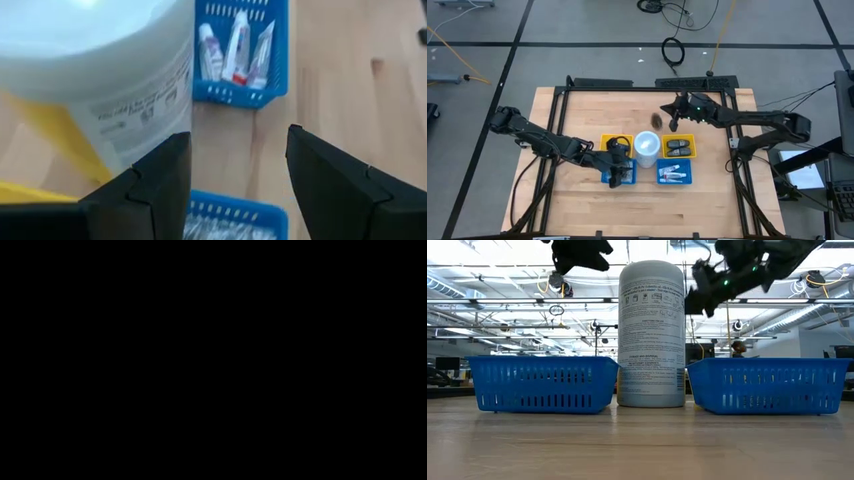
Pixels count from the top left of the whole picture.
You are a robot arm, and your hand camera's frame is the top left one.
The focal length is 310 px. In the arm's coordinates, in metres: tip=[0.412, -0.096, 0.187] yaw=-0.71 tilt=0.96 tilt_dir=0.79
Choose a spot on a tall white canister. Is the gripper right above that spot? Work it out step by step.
Tall white canister: pixel (56, 6)
Where the gripper would land: (201, 226)
Gap right in the picture ~ -0.067 m
Gap up in the picture ~ 0.041 m
Picture right, in the arm's axes = (cos(yaw), sin(yaw)) = (cos(-0.71), sin(-0.71)) = (0.758, -0.652)
Picture up, in the arm's axes = (-sin(yaw), cos(yaw)) = (0.652, 0.758)
Move = gap right * picture right + gap up * picture up = -0.067 * (0.758, -0.652) + 0.041 * (0.652, 0.758) = (-0.024, 0.075) m
Goal = tip + move = (0.412, -0.096) + (-0.024, 0.075) = (0.388, -0.021) m
Length of the move = sqrt((-0.024)**2 + 0.075**2) = 0.079 m
Lined up (within 0.02 m)? 0.079 >= 0.02, so no
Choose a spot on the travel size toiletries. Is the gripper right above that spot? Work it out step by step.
Travel size toiletries: pixel (234, 52)
Where the gripper would land: (201, 226)
Gap right in the picture ~ 0.035 m
Gap up in the picture ~ 0.182 m
Picture right, in the arm's axes = (cos(yaw), sin(yaw)) = (cos(-0.71), sin(-0.71)) = (0.758, -0.652)
Picture up, in the arm's axes = (-sin(yaw), cos(yaw)) = (0.652, 0.758)
Move = gap right * picture right + gap up * picture up = 0.035 * (0.758, -0.652) + 0.182 * (0.652, 0.758) = (0.145, 0.115) m
Goal = tip + move = (0.412, -0.096) + (0.145, 0.115) = (0.557, 0.019) m
Length of the move = sqrt(0.145**2 + 0.115**2) = 0.185 m
Lined up (within 0.02 m)? 0.185 >= 0.02, so no
